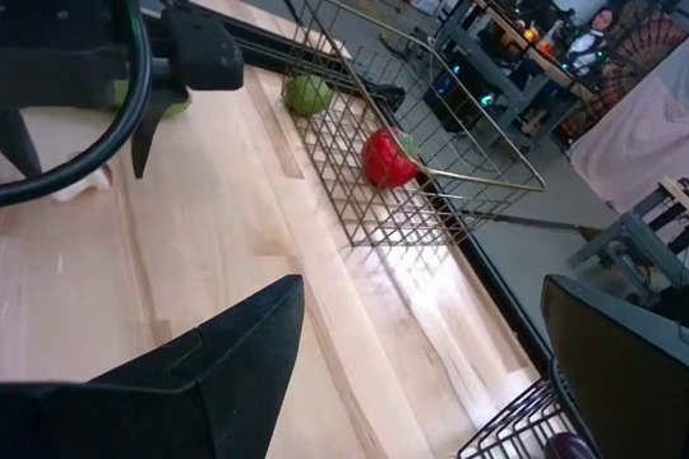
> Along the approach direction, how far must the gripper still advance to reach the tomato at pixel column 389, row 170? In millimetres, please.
Looks like 360mm.
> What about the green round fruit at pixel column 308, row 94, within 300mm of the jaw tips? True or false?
False.
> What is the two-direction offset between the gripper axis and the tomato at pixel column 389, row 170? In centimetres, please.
Move the gripper 1.8cm left and 4.9cm down.
